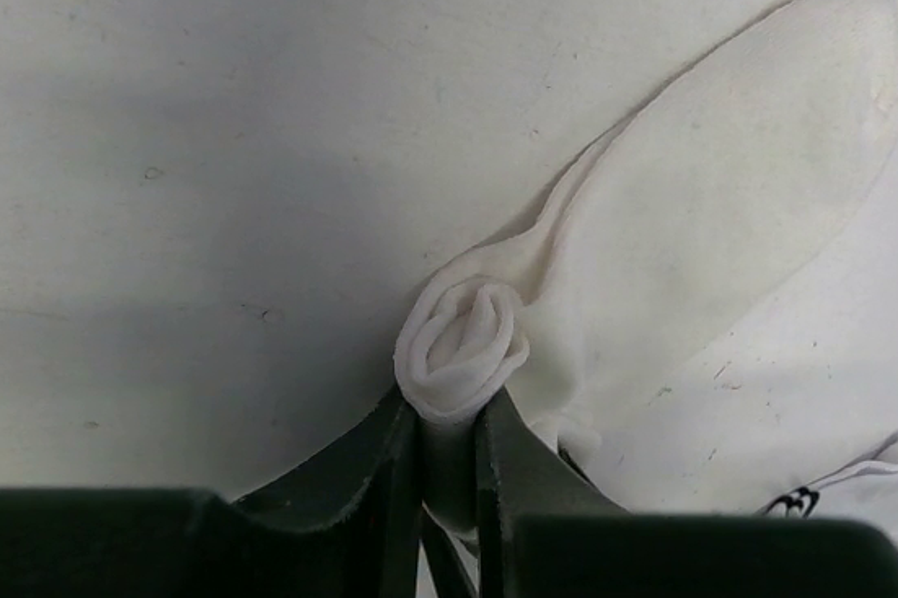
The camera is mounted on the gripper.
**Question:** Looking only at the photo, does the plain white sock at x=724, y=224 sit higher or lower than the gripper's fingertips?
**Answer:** higher

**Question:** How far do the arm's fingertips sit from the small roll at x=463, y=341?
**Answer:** 1.4 centimeters

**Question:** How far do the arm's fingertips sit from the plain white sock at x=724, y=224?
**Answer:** 9.1 centimeters

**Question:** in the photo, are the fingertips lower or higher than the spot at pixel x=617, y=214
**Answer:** lower

